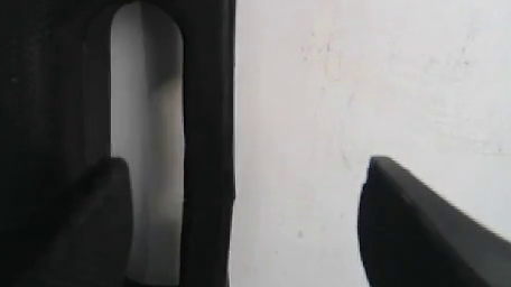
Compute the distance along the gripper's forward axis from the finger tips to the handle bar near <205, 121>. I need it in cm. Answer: 2.4 centimeters.
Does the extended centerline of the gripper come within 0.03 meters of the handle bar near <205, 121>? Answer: Yes.
